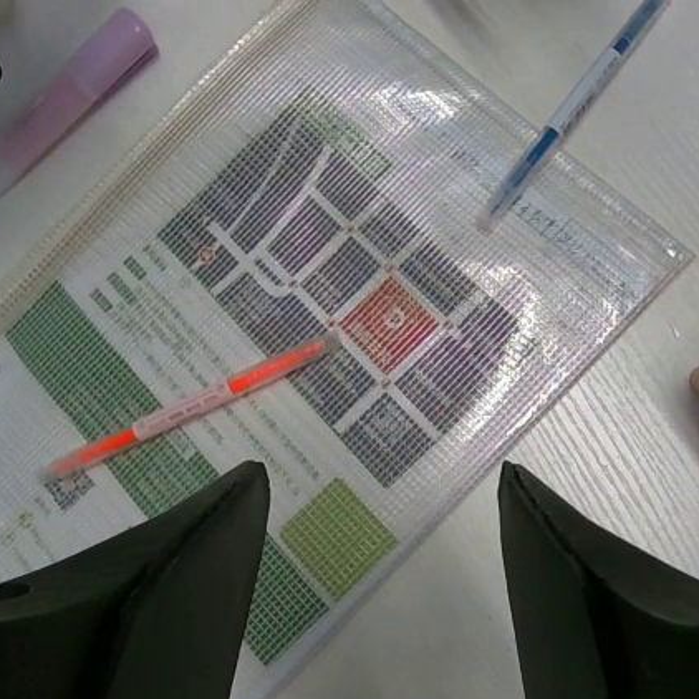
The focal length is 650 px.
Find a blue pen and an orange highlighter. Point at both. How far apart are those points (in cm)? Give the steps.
Blue pen: pixel (602, 70), depth ≈ 29.4 cm
Orange highlighter: pixel (282, 365), depth ≈ 29.4 cm
Difference across the image ≈ 19.9 cm
Depth difference = 29.4 − 29.4 = 0.0 cm
Straight-line distance = √(difference across the image² + depth difference²) = √(19.9² + 0.0²) = 19.9 cm
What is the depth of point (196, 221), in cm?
31.5
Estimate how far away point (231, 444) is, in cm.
29.5
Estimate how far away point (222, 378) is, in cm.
29.8
